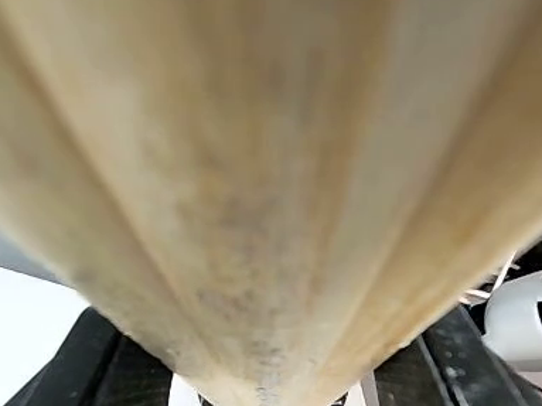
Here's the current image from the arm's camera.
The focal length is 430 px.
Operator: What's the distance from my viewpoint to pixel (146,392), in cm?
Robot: Pixel (146,392) sits about 7.0 cm away.
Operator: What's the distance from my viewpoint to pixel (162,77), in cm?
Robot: Pixel (162,77) sits about 3.4 cm away.
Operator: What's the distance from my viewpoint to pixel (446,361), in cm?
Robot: Pixel (446,361) sits about 6.1 cm away.
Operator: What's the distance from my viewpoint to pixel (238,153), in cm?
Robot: Pixel (238,153) sits about 3.7 cm away.
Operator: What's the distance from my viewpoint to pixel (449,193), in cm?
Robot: Pixel (449,193) sits about 4.3 cm away.
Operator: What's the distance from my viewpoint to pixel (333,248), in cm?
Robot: Pixel (333,248) sits about 4.6 cm away.
